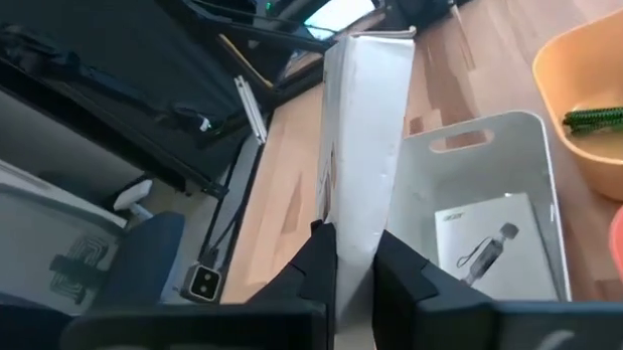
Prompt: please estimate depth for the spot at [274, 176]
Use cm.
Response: I'd say 60.0 centimetres.

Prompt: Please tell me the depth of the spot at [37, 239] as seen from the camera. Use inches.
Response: Maybe 64.0 inches.

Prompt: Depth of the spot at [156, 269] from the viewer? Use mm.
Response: Roughly 1456 millimetres.

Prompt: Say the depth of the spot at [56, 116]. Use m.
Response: Roughly 2.463 metres from the viewpoint.

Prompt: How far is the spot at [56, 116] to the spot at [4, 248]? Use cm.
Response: Close to 131.2 centimetres.

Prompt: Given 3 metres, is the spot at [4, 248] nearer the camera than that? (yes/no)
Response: Yes

